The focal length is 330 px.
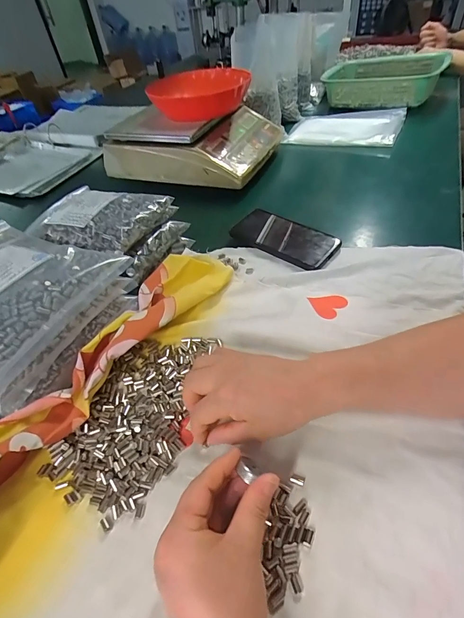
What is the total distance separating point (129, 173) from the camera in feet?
2.326

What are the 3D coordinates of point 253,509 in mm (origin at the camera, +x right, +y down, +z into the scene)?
(14, 133, 222)

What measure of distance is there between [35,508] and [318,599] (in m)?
0.237

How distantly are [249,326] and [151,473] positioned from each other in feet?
0.601

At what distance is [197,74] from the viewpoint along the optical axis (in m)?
0.720

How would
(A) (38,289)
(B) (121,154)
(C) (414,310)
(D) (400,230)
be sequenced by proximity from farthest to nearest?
(B) (121,154) > (D) (400,230) > (C) (414,310) > (A) (38,289)

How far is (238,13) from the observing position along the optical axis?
1.214m

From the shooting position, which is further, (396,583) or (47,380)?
(47,380)

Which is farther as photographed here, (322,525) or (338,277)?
(338,277)

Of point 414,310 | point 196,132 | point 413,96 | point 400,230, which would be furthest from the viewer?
point 413,96

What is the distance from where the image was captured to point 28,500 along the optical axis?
0.961ft

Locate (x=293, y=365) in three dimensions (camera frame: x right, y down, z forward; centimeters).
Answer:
(5.4, 4.9, 29.2)

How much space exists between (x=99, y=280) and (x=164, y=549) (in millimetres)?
263

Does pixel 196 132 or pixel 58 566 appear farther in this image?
pixel 196 132

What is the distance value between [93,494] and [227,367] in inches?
6.38

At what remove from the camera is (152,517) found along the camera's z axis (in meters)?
0.276

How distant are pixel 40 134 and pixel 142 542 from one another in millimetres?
1028

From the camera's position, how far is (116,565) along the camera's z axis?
25.6 centimetres

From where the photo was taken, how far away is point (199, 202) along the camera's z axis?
0.726 meters

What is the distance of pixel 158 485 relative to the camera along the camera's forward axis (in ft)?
0.958

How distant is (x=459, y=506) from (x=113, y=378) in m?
0.336

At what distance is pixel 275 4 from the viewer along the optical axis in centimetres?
146.8

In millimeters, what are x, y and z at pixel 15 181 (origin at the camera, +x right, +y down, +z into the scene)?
(-571, -337, 884)
